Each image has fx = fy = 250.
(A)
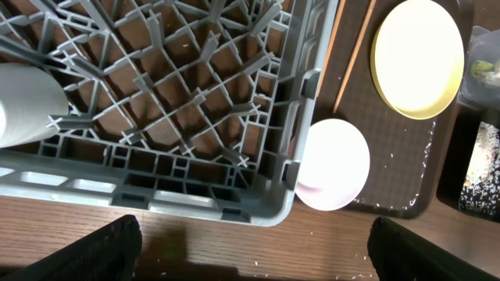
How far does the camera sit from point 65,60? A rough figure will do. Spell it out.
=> One hundred ninety-six millimetres.
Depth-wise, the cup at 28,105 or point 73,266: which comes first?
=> Point 73,266.
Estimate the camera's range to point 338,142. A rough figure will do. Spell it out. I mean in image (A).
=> Three hundred fifty-seven millimetres.
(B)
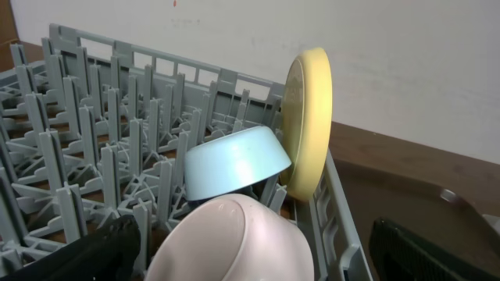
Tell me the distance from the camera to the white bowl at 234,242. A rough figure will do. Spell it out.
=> One hundred forty-five millimetres.
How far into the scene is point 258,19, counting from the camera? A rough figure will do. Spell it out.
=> Five hundred thirty millimetres.
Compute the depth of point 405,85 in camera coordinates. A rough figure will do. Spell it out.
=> Five hundred seventy-seven millimetres.
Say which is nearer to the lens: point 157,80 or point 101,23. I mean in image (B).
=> Point 157,80.
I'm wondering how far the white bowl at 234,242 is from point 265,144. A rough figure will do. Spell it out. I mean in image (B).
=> One hundred eighteen millimetres.
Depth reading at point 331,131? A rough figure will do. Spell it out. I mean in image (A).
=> Three hundred forty-seven millimetres.
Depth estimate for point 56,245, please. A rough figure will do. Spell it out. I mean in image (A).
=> Two hundred eighty-six millimetres.
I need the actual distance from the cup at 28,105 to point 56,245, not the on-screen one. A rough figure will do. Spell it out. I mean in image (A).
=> One hundred seventy-three millimetres.
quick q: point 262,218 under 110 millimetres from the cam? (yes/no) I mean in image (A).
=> No.
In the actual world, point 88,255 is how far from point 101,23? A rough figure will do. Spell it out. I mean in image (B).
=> Six hundred thirty-nine millimetres.
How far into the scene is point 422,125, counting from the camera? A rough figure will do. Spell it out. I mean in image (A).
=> Four hundred thirty-one millimetres.
